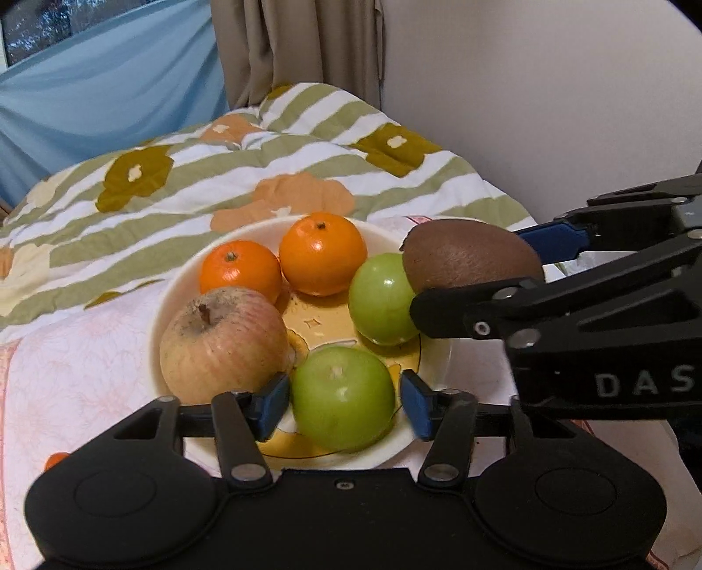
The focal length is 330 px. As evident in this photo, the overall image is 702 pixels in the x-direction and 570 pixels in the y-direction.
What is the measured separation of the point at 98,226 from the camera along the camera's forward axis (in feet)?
1.970

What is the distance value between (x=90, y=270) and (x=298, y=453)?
65.0 cm

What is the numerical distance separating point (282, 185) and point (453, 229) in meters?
0.603

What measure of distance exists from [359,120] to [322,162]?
28.5 cm

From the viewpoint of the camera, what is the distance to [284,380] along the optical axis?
0.140 meters

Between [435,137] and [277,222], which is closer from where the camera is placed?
[277,222]

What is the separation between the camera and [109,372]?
0.202 m

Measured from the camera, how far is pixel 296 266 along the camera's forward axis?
0.215 meters

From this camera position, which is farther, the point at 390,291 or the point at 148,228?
the point at 148,228

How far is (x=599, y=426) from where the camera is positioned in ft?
0.556

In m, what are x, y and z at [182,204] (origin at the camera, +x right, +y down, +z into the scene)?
(-0.359, -0.222, 0.630)

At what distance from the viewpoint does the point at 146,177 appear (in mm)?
665

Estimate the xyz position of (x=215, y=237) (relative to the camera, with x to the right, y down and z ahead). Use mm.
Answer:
(-240, -124, 559)

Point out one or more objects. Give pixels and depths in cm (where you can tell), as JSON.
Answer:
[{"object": "small green apple", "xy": [380, 301], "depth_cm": 18.6}, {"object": "cream plate", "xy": [439, 355], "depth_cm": 18.5}, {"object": "small orange-red fruit", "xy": [55, 461]}, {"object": "red-yellow apple", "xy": [222, 344], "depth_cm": 14.4}]

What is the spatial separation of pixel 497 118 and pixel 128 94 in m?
1.339

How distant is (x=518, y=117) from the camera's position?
0.677m

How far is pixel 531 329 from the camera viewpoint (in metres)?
0.062
